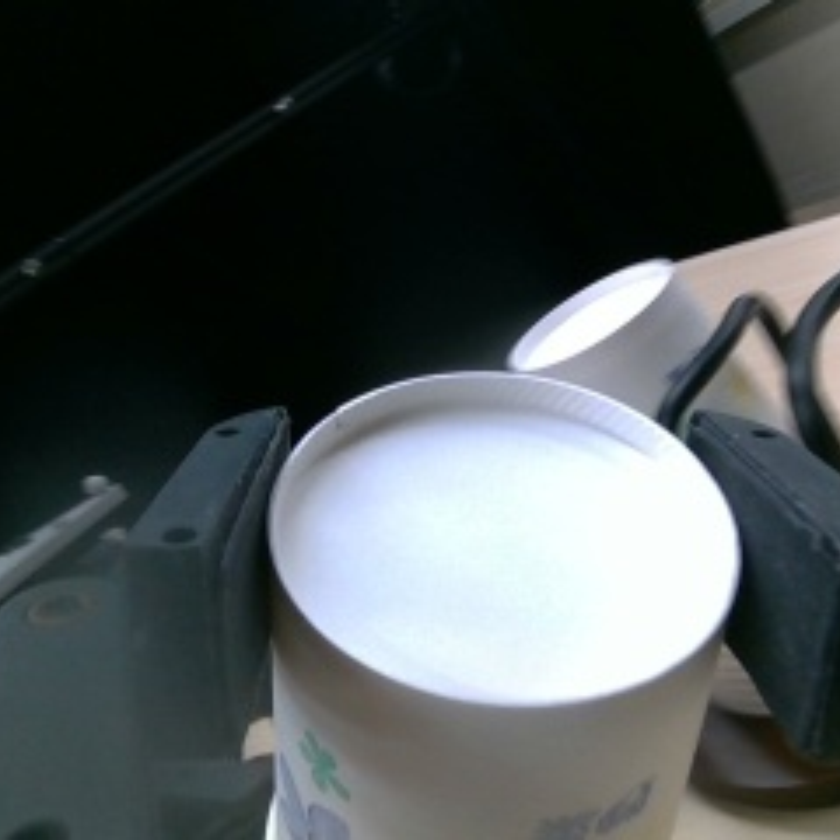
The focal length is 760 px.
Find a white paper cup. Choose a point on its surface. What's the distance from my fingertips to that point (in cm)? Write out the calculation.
Where the fingertips would meet: pixel (478, 463), depth ≈ 11.2 cm
White paper cup: pixel (505, 544), depth ≈ 8.4 cm
Forward = object depth − fingertip depth = 8.4 − 11.2 = -2.8 cm
Right of the fingertips ≈ 0.1 cm
Down from the fingertips ≈ 0.7 cm
Straight-line distance = √(forward² + right² + down²) = √((-2.8)² + 0.1² + 0.7²) = 2.9 cm
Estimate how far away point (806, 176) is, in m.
1.564
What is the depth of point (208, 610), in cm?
6.9
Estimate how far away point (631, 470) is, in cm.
9.3
